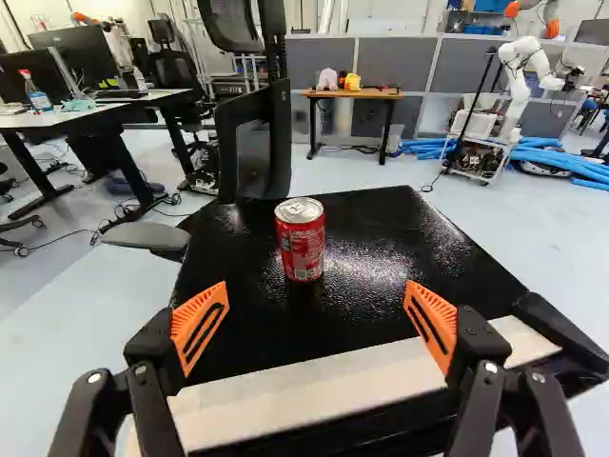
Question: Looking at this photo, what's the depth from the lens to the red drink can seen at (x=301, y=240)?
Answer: About 25.7 cm.

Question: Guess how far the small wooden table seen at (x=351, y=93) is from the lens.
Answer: About 224.1 cm.

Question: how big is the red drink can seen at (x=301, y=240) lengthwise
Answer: About 10.8 cm.

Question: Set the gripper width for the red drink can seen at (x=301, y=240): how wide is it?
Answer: About 5.5 cm.

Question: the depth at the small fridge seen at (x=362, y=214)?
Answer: About 44.2 cm.

